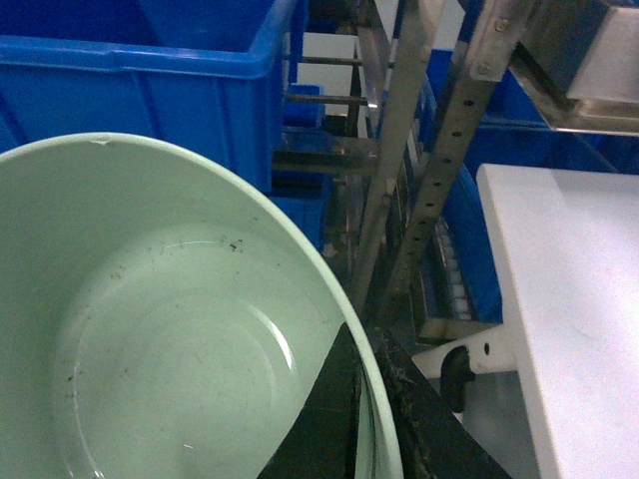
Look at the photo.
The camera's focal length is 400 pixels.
Give me the range from the camera to point x=388, y=429.
2.9 inches.
Point x=46, y=114 vs point x=286, y=221, which is nearer the lens?
Point x=286, y=221.
does point x=403, y=281 sit further than 70 inches away from the lens
Yes or no?
No.
Which would the camera see as farther away: point x=537, y=21 or point x=8, y=334?
Point x=537, y=21.
